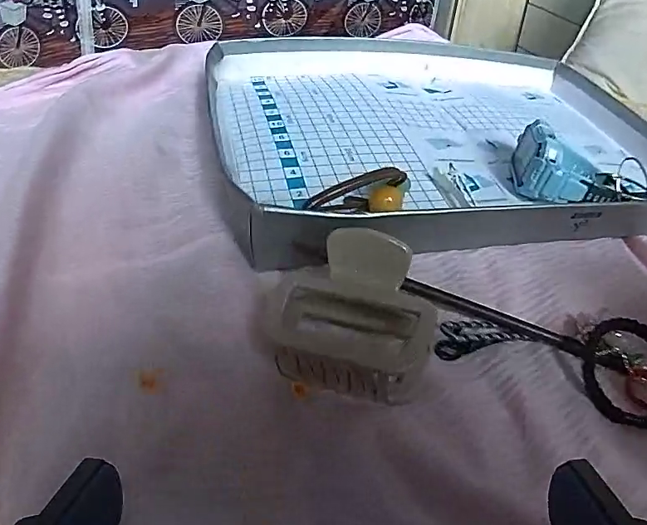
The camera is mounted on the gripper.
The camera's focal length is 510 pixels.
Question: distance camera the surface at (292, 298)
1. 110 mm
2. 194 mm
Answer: 2.

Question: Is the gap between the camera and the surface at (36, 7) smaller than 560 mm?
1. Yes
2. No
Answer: 2.

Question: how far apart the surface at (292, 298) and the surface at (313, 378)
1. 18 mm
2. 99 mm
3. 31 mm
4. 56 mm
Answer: 3.

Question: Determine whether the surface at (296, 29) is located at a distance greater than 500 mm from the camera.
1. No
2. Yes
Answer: 2.

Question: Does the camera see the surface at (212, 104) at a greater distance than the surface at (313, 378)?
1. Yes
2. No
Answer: 1.

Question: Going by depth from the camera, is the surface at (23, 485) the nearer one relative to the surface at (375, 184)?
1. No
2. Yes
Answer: 2.

